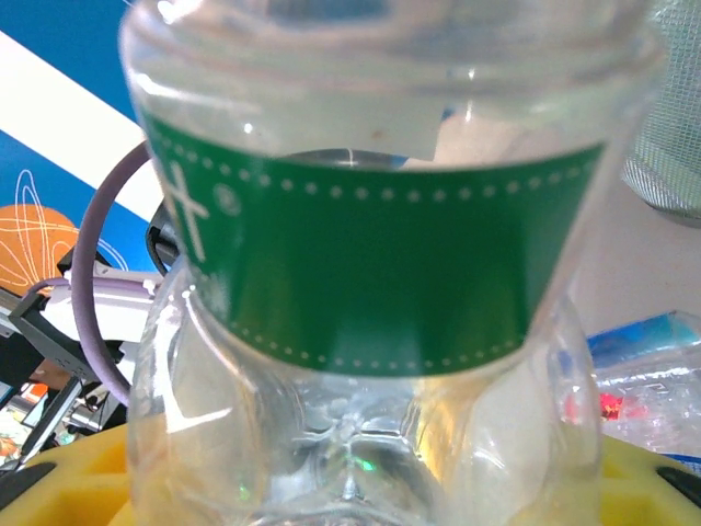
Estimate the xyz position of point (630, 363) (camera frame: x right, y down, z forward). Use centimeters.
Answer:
(20.7, 7.4, 31.3)

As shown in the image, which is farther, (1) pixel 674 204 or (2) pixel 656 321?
(1) pixel 674 204

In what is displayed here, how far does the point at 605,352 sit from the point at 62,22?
1.956 feet

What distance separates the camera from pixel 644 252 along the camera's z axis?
1.319 feet

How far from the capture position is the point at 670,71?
0.843 feet

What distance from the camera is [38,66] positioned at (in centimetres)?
45.0

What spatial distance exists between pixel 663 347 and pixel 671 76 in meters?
0.18

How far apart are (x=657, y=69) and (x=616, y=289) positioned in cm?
21.5

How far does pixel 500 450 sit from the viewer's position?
2.80 inches

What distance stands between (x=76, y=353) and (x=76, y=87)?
29.0 centimetres

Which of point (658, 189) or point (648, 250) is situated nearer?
point (658, 189)

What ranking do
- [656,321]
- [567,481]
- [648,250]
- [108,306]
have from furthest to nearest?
[648,250], [108,306], [656,321], [567,481]

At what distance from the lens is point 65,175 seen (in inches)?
19.76

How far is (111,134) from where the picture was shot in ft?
1.63

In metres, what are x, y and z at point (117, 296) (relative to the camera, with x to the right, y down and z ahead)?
(-0.185, 0.027, 0.343)

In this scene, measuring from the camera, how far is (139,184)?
55.6 centimetres

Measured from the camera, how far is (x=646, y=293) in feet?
1.24
